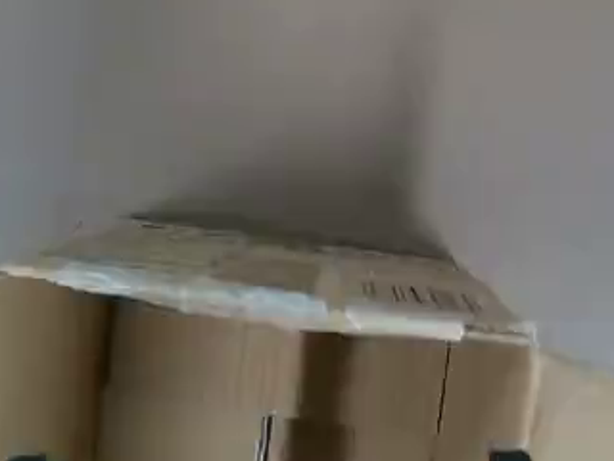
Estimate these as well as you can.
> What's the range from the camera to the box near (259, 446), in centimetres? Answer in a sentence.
The box near (259, 446) has a depth from the camera of 50.7 centimetres.
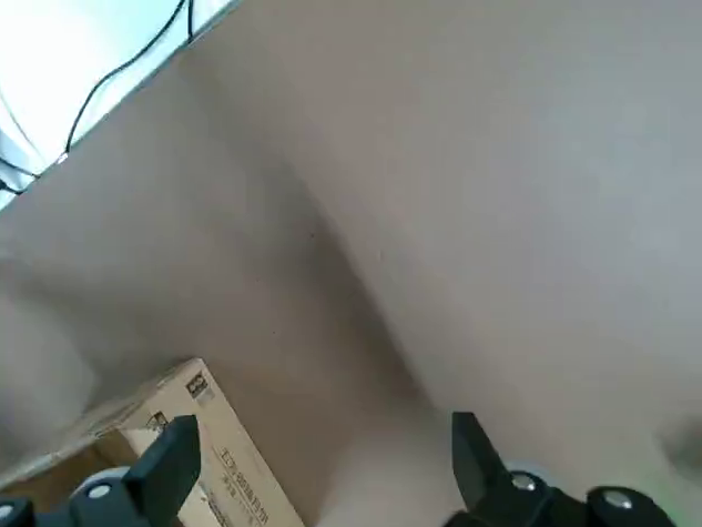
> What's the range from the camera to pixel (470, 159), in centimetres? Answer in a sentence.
Pixel (470, 159) has a depth from the camera of 56.2 centimetres.
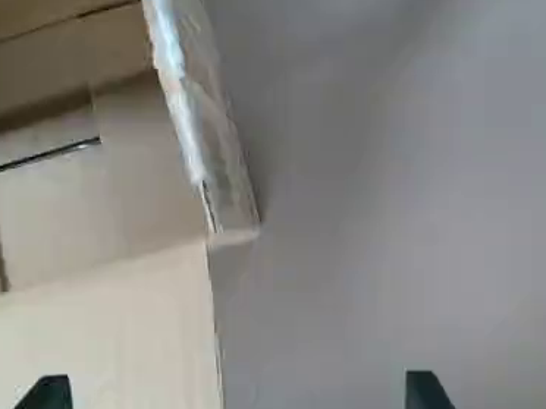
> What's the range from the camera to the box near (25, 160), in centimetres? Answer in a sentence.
The box near (25, 160) has a depth from the camera of 49.6 centimetres.
